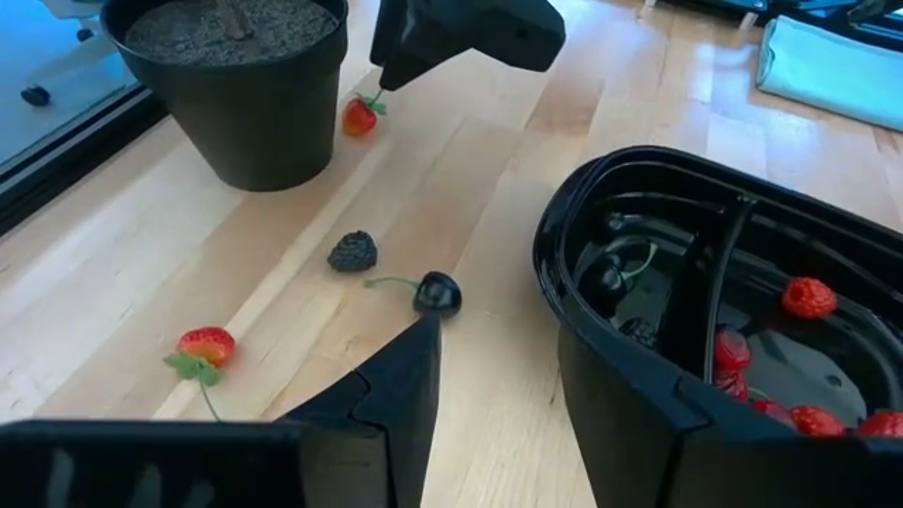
[INFO] the blackberry at column 353, row 256 width, estimated: 2.7 centimeters
[INFO] the strawberry at column 807, row 298 distance to camera: 25.9 centimeters
[INFO] the blackberry at column 353, row 256 depth (from camera): 25.2 centimeters
